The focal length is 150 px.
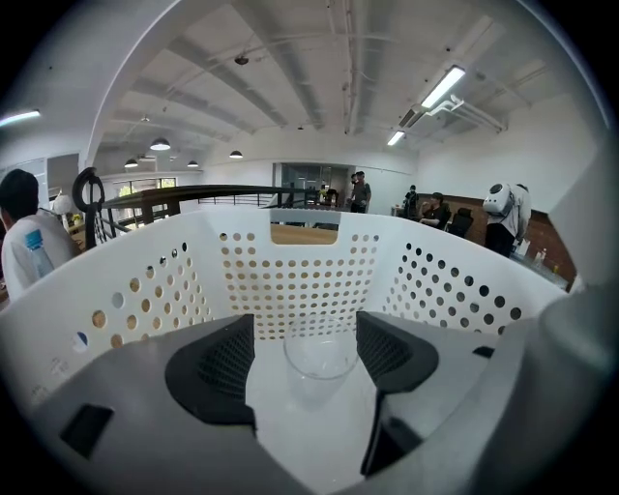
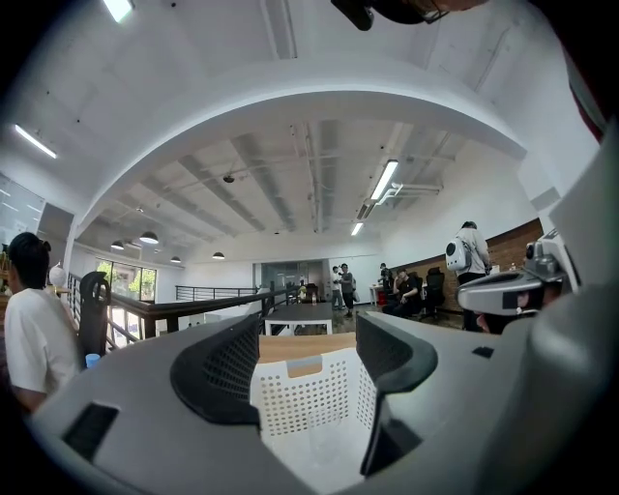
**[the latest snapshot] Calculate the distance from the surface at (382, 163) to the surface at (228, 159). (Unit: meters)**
Approximately 3.37 m.

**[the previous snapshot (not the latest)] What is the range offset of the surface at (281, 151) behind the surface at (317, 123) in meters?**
0.91 m behind.

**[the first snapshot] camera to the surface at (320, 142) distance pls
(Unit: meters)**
It's about 5.06 m away.

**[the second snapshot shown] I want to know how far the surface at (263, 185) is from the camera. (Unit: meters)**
I'd estimate 3.51 m.

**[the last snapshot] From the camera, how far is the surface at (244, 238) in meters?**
6.12 m or so.

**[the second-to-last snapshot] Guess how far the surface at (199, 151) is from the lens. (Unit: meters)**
Depth: 5.57 m.

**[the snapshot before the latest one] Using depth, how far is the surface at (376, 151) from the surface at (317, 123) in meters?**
It comes to 2.46 m.

